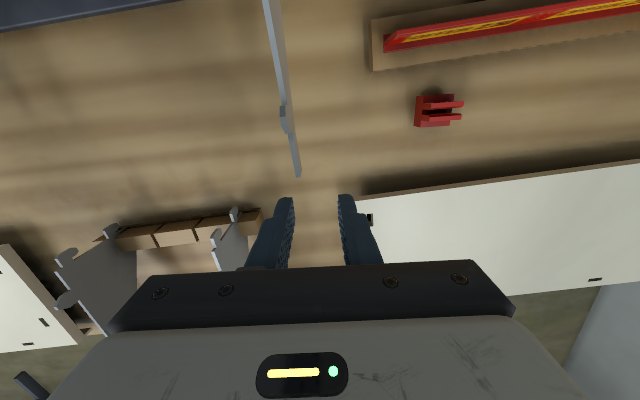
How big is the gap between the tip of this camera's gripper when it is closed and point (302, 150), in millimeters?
114

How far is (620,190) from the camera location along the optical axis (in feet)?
0.806

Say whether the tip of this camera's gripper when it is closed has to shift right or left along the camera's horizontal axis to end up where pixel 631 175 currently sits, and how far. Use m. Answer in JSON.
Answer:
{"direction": "right", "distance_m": 0.334}

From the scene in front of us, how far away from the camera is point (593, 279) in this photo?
0.983 ft

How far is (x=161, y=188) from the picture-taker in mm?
273

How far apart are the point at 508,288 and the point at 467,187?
0.563 ft

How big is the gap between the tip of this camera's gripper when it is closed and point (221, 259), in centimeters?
11.8

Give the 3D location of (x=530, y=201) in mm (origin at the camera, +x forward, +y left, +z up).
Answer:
(249, -234, -2)

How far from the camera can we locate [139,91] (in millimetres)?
231

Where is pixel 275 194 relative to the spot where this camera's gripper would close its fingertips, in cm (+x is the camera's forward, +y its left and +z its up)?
(11.5, 5.2, 1.2)

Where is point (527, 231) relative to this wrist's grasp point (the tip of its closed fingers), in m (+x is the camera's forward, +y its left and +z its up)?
(0.101, -0.248, -0.032)

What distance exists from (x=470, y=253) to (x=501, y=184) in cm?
9.0

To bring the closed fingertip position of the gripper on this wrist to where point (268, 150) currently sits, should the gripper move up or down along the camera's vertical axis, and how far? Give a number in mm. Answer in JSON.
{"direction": "up", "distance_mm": 62}

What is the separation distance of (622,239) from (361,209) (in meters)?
0.322

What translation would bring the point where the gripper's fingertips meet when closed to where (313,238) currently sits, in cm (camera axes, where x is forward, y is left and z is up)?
(14.1, 0.6, -4.7)

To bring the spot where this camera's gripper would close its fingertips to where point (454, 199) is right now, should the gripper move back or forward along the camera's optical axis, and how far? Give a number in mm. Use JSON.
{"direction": "forward", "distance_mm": 83}

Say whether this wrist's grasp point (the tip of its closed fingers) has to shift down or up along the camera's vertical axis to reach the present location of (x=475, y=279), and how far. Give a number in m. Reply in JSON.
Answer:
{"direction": "down", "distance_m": 0.018}

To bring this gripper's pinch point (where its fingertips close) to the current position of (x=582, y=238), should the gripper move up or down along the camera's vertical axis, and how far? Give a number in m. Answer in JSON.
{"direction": "down", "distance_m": 0.041}

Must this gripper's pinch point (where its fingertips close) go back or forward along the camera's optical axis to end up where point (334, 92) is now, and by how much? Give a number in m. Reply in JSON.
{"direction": "forward", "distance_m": 0.070}

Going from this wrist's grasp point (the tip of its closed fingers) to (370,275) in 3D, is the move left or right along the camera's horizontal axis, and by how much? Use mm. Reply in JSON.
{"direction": "right", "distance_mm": 19}
